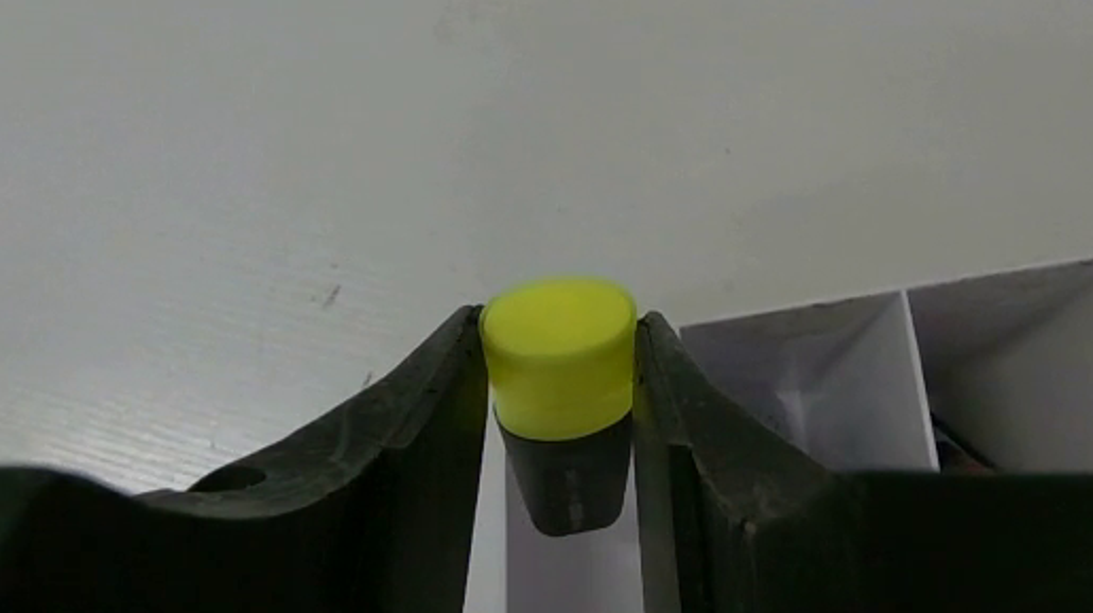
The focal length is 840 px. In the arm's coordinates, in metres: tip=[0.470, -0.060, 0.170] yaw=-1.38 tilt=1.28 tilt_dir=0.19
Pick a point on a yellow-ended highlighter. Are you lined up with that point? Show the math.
Yellow-ended highlighter: at (557, 334)
Going straight down, the gripper lands at: (558, 329)
Error right in the image ≈ 0.001 m
Error up in the image ≈ -0.004 m
Image right, in the arm's axes = (cos(yaw), sin(yaw)) = (cos(-1.38), sin(-1.38)) = (0.190, -0.982)
Image up, in the arm's axes = (-sin(yaw), cos(yaw)) = (0.982, 0.190)
Move = error right * image right + error up * image up = 0.001 * (0.190, -0.982) + (-0.004) * (0.982, 0.190) = (-0.004, -0.002) m
Target = tip + move = (0.470, -0.060) + (-0.004, -0.002) = (0.466, -0.062) m
Length of the move = sqrt((-0.004)^2 + (-0.002)^2) = 0.004 m
Lined up (within 0.02 m)? 0.004 < 0.02, so yes
